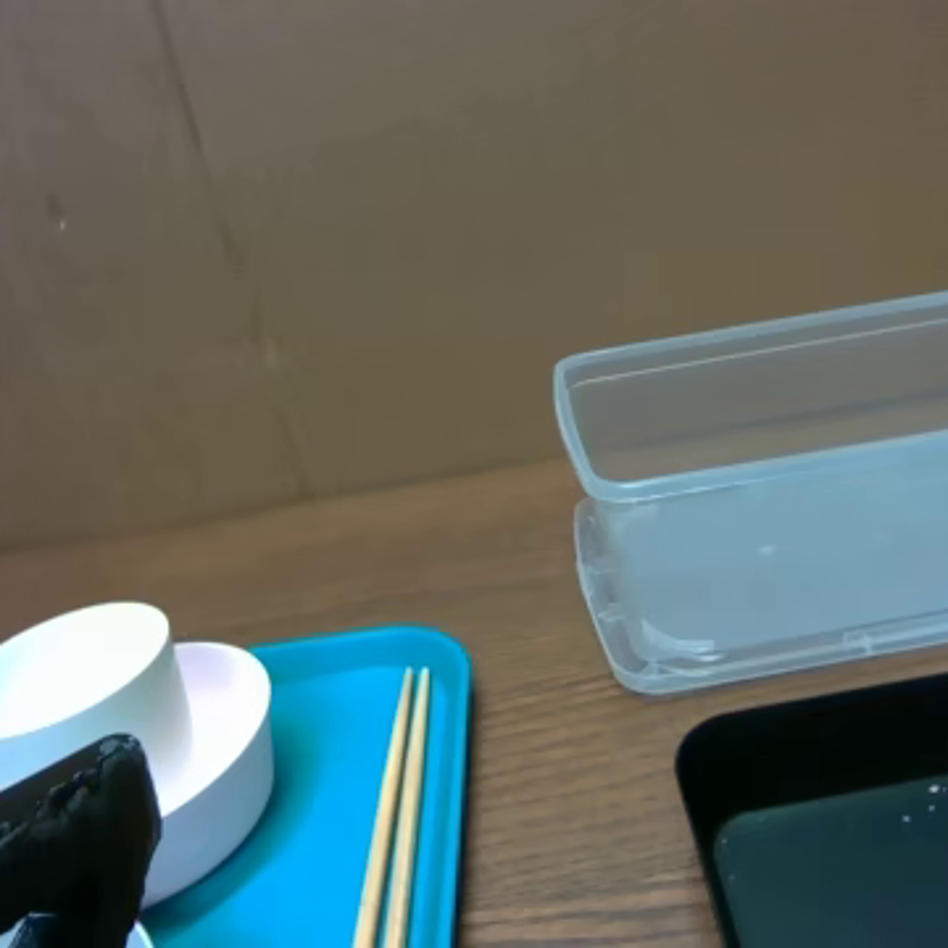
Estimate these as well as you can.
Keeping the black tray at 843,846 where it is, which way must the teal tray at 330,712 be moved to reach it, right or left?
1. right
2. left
1
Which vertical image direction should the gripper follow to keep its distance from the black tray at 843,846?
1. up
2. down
1
